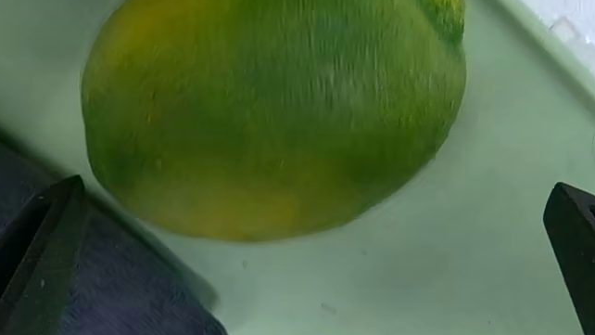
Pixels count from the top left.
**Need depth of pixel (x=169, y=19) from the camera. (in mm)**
Estimated at 107 mm.

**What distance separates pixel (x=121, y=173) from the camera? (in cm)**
Roughly 11.9 cm.

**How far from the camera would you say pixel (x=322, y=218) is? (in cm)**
Close to 11.9 cm.

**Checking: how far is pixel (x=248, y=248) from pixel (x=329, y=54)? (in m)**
approx 0.117 m

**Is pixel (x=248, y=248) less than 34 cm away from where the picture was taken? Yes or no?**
Yes

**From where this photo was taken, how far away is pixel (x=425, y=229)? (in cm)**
The camera is 19.0 cm from pixel (x=425, y=229).

